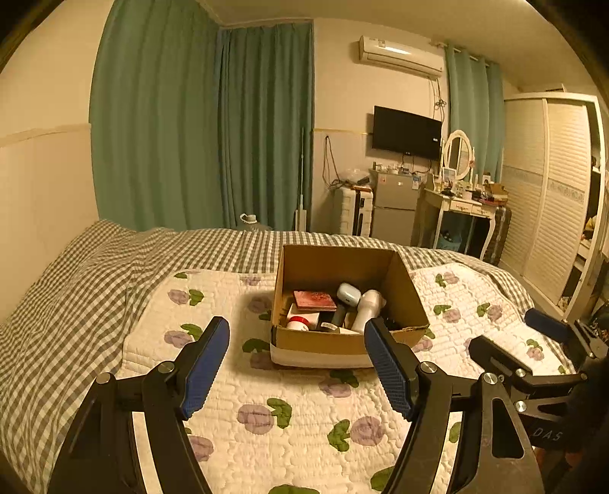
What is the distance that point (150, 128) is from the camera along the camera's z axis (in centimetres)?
102.0

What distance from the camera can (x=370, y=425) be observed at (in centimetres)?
23.7

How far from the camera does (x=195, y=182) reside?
168.9 centimetres

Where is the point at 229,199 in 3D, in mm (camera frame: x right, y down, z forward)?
(-682, -629, 2292)

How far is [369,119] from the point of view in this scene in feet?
6.08

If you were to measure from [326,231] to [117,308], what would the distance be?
2195 mm

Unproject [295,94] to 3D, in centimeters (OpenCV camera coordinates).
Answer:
(0.0, -159.4, 184.5)

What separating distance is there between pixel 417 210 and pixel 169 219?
2189 millimetres

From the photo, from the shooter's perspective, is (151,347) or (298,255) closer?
(151,347)

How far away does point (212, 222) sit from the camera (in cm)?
210.6

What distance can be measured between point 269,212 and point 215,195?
1.925 feet

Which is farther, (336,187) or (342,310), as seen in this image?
(336,187)

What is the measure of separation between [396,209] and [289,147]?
1.16 m

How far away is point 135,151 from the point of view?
95.2 cm

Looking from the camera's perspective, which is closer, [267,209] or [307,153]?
[307,153]

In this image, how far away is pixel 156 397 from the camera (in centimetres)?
5.9

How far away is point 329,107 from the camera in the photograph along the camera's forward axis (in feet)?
6.13

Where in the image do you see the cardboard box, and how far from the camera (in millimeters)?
(334, 342), 277 millimeters
